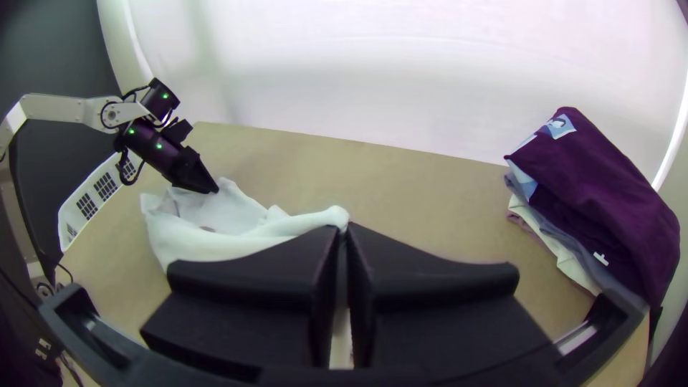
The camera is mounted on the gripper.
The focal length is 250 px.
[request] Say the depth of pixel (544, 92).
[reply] 33.8 cm
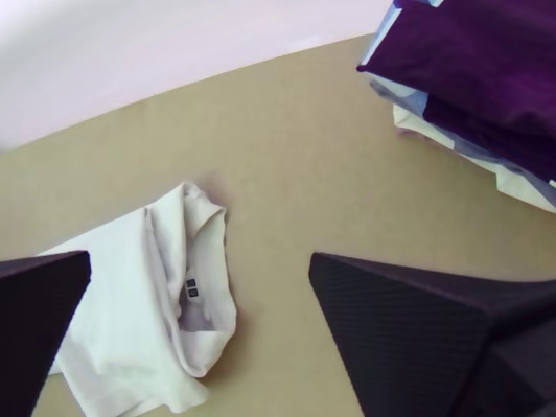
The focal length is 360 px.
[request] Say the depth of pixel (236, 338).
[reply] 31.5 cm
